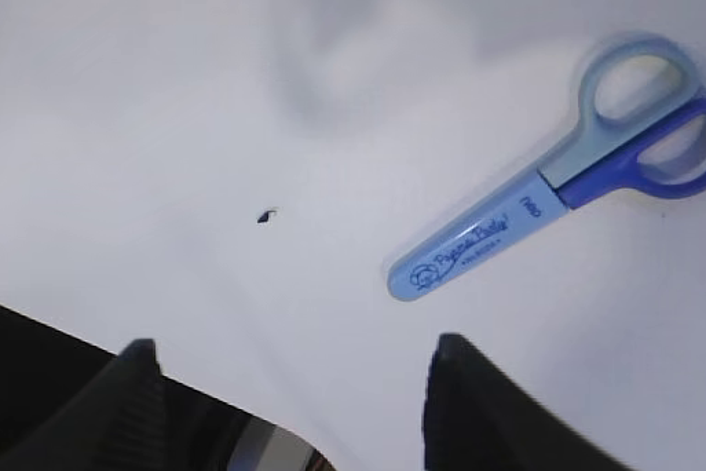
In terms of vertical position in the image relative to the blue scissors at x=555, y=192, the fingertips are further down.
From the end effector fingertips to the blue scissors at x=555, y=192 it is 13.8 cm.
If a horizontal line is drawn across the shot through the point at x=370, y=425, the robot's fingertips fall above it.
